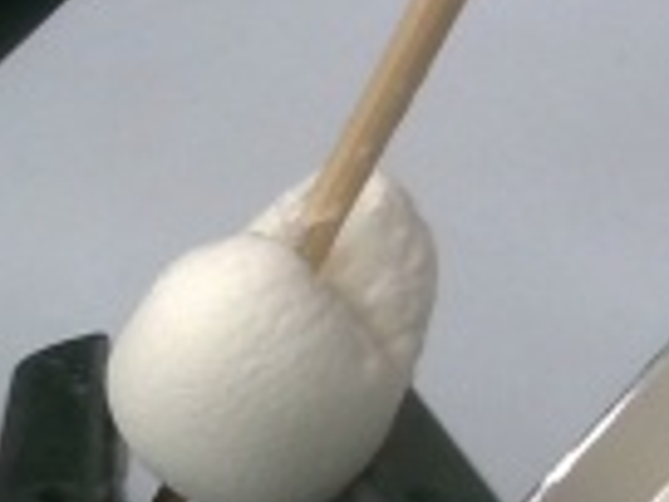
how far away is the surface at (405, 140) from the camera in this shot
The depth is 29.9 cm.

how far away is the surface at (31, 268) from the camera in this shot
The depth is 32.4 cm.

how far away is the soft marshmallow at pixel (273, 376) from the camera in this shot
The depth is 7.7 cm.

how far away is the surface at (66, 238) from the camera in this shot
The depth is 32.7 cm.

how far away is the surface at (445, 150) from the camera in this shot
The depth is 29.0 cm.

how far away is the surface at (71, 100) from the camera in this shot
The depth is 38.5 cm.

